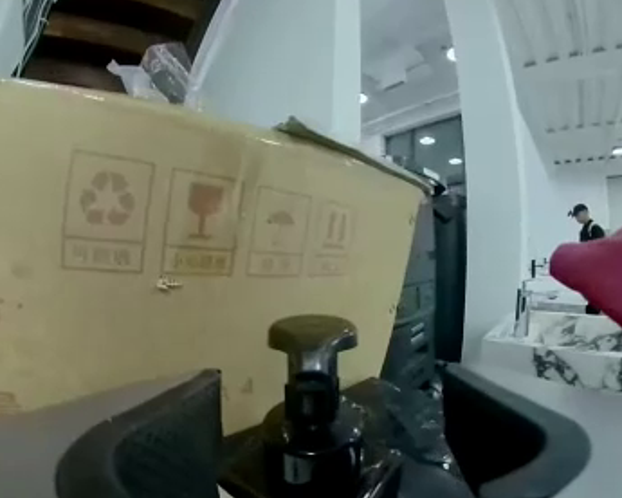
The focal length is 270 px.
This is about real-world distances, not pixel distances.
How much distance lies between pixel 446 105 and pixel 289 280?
5.127m

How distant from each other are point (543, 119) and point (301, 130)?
4.257m

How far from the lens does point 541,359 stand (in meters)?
0.472

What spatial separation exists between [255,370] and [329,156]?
0.198 metres

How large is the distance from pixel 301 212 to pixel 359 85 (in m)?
0.560

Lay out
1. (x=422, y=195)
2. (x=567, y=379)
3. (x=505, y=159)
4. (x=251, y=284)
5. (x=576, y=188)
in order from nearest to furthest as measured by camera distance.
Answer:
(x=251, y=284) < (x=422, y=195) < (x=567, y=379) < (x=505, y=159) < (x=576, y=188)

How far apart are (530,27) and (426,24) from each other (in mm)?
1595

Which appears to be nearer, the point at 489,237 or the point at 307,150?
the point at 307,150

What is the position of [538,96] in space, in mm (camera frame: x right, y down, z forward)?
(2589, -1772, 2257)

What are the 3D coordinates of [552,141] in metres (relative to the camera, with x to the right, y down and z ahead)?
(3.677, -1.654, 3.075)

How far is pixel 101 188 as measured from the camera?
139mm

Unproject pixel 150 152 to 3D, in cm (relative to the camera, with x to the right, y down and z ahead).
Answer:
(-10.0, -5.8, 15.1)

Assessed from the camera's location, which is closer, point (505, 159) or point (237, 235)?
point (237, 235)

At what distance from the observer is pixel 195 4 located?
111.7 centimetres

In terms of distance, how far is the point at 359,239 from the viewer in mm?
277

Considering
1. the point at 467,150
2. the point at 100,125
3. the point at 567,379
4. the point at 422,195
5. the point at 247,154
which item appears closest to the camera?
the point at 100,125

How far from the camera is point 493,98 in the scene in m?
0.973

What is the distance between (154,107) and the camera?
14.8cm

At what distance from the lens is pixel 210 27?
4.448ft

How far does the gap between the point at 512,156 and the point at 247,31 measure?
4.197 ft

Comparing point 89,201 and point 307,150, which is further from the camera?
point 307,150

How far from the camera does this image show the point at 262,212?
202mm

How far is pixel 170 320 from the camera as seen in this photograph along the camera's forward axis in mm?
176
